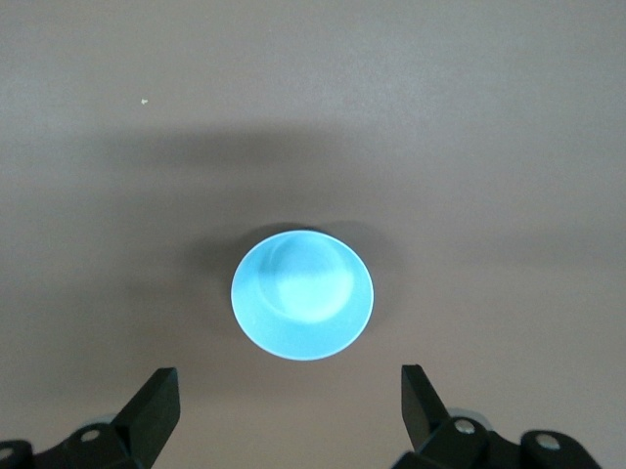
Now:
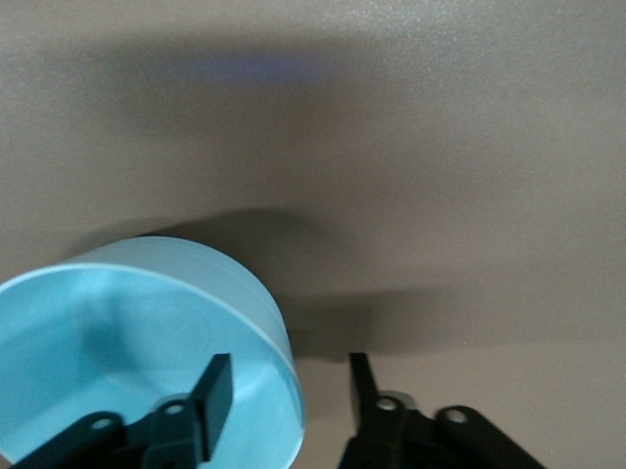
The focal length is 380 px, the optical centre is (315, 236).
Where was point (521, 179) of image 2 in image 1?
[464, 215]
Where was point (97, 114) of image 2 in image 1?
[290, 176]
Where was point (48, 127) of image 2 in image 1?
[268, 179]
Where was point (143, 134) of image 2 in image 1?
[308, 185]
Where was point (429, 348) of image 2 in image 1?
[423, 295]
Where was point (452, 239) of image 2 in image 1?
[435, 240]
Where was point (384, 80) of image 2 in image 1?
[410, 172]
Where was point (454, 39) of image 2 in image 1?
[437, 159]
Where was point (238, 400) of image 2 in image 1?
[328, 316]
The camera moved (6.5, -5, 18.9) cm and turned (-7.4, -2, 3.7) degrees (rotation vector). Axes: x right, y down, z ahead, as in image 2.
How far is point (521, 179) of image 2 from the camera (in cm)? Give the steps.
In image 1: (464, 215)
Lens distortion: small
Corrected for the turn = (464, 215) rotated by (7.4, 2, -3.7) degrees = (479, 154)
Disparity in x = 479 - 521 = -42 px
Pixels from centre = 479 - 315 = 164 px
Depth = (focal length * move right - pixels from centre * move ahead) / disparity = (380 * 6.5 - 164 * 18.9) / (-42) = (2470 - 3099.6) / (-42) = -629.6 / (-42) = 15.0 cm
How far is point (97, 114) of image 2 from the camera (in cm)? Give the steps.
In image 1: (290, 176)
Lens distortion: small
Corrected for the turn = (290, 176) rotated by (7.4, 2, -3.7) degrees = (297, 126)
Disparity in x = 297 - 97 = 200 px
Pixels from centre = 297 - 315 = -18 px
Depth = (focal length * move right - pixels from centre * move ahead) / disparity = (380 * 6.5 - (-18) * 18.9) / 200 = (2470 - (-340.2)) / 200 = 2810.2 / 200 = 14.1 cm
